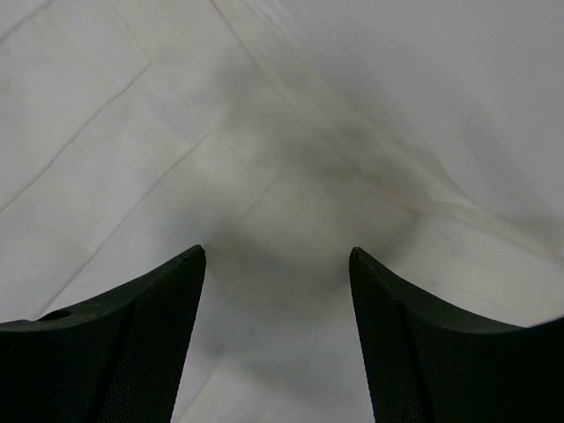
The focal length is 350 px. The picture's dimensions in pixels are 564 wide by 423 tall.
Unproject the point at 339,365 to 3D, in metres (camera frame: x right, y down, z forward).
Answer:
(0.028, 0.089, 0.196)

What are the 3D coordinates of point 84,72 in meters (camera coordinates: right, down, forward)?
(-0.084, -0.056, 0.139)

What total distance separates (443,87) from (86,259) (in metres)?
0.184

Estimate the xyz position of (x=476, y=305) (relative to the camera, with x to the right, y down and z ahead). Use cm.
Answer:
(10.6, 5.5, 19.4)

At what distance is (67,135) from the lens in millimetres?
146

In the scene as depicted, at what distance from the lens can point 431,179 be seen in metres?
0.168

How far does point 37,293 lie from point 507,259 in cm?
24.3

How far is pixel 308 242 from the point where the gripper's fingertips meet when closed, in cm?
2.6

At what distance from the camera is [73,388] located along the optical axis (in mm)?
61

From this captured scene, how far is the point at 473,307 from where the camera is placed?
0.195 metres

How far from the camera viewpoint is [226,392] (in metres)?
0.192

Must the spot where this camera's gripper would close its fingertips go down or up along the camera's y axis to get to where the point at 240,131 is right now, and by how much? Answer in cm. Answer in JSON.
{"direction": "up", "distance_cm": 5.3}

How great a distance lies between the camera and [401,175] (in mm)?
165

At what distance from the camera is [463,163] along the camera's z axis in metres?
0.168

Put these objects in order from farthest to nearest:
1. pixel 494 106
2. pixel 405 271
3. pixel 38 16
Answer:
pixel 405 271
pixel 494 106
pixel 38 16

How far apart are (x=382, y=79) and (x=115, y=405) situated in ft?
0.493

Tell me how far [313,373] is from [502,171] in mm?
147

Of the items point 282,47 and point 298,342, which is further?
point 298,342

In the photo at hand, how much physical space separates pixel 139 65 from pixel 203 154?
0.044 m

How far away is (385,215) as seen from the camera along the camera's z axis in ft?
0.558

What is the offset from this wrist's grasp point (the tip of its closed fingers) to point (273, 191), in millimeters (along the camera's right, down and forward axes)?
(-2, -27, 13)

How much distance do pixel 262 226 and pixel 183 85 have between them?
7.1 centimetres

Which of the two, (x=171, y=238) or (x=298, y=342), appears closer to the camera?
(x=171, y=238)

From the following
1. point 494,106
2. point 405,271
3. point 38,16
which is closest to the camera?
point 38,16

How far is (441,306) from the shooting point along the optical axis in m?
0.083

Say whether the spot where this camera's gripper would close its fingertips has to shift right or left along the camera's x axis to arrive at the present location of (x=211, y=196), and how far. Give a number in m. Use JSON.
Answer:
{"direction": "left", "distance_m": 0.030}
